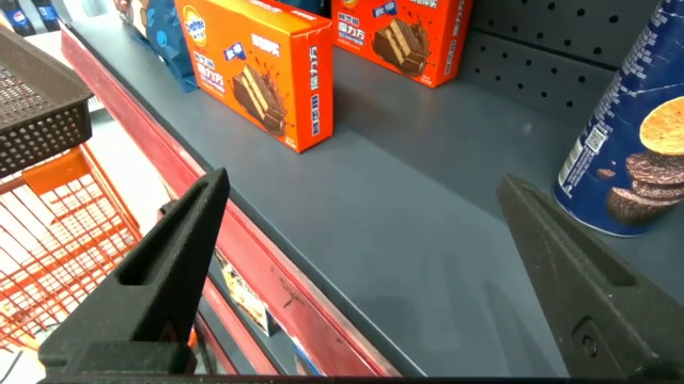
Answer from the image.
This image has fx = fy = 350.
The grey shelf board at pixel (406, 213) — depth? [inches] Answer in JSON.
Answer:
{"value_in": 10.7}
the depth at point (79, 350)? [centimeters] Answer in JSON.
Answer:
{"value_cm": 6.1}
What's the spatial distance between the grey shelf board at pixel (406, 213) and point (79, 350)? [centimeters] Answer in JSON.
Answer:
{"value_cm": 23.1}
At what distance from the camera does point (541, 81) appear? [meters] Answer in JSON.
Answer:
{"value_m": 0.370}
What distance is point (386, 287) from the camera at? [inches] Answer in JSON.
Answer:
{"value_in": 8.9}
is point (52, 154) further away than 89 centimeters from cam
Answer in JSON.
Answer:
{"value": false}
